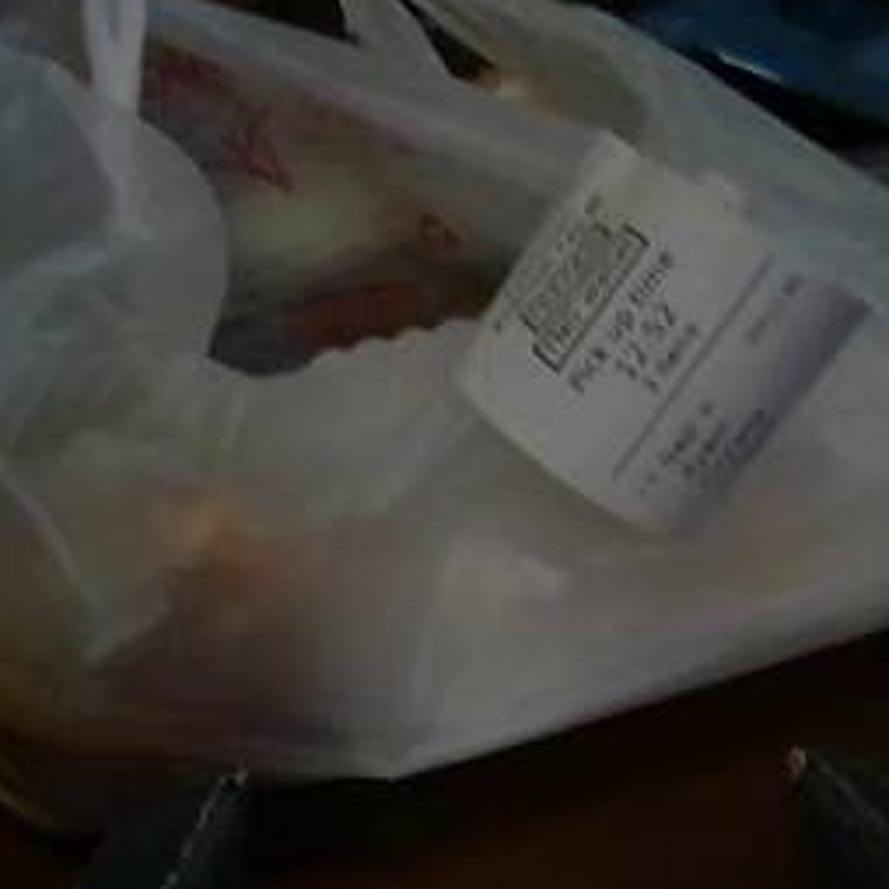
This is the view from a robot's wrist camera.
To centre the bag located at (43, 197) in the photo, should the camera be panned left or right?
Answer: left
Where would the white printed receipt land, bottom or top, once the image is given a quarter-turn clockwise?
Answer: bottom
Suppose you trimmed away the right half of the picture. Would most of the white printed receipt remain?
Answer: no
